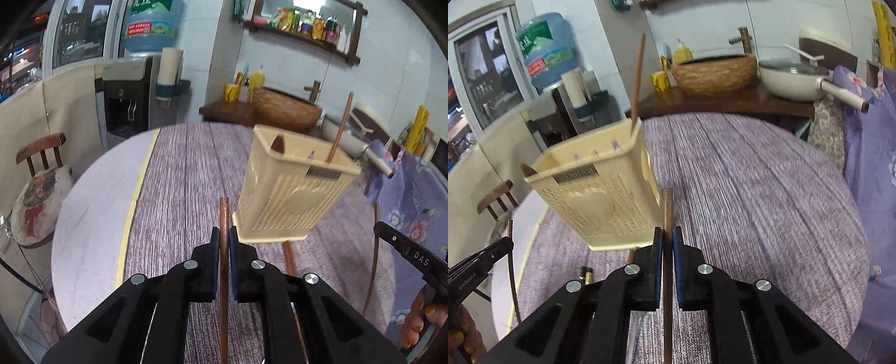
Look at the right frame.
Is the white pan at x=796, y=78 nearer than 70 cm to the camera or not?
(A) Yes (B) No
(A)
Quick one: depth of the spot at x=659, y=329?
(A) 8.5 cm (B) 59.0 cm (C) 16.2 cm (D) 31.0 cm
(C)
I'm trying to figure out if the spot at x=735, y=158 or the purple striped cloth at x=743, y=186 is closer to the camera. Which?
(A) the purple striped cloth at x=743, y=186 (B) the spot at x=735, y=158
(A)
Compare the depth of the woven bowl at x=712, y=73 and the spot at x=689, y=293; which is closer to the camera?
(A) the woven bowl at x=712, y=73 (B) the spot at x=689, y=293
(B)
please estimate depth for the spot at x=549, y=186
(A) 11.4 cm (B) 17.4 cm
(B)
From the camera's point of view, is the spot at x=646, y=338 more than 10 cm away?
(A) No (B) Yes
(B)
